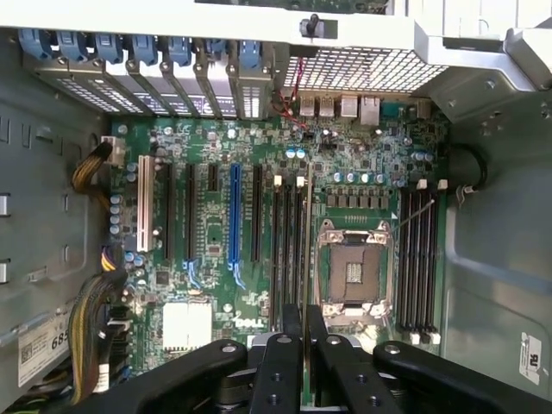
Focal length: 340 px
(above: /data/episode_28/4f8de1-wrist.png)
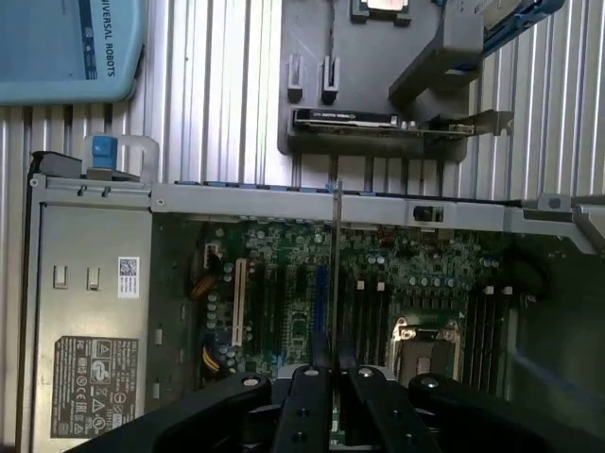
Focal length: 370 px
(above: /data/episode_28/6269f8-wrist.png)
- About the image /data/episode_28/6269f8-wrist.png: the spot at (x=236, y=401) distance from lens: 9.2 cm
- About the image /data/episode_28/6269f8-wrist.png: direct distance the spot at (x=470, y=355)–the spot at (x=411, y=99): 28.0 cm
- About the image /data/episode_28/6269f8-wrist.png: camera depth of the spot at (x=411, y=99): 38.9 cm
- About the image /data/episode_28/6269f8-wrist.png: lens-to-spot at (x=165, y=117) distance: 38.7 cm
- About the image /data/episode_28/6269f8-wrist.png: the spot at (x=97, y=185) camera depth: 22.5 cm
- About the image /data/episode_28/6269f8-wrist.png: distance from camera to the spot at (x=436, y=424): 9.6 cm
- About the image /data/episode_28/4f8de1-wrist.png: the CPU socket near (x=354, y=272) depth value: 32.8 cm
